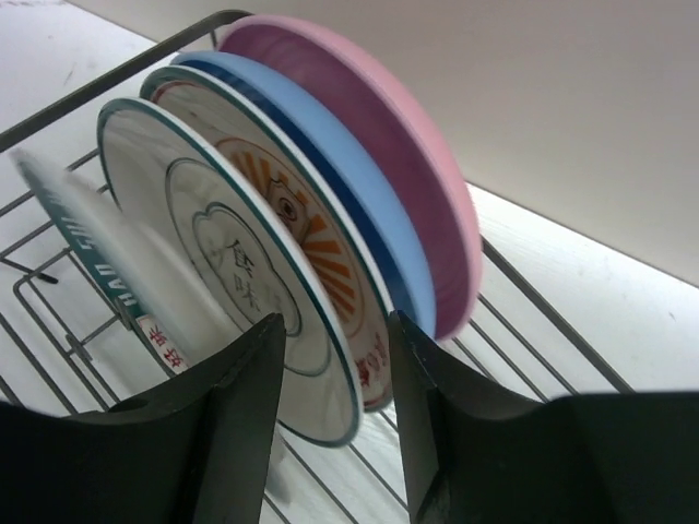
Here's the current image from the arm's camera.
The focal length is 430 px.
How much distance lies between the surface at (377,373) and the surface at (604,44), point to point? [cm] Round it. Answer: About 22 cm.
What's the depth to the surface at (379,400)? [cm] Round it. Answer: About 21 cm.
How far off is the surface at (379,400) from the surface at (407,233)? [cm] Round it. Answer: About 9 cm.
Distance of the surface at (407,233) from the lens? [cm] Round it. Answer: About 17 cm.
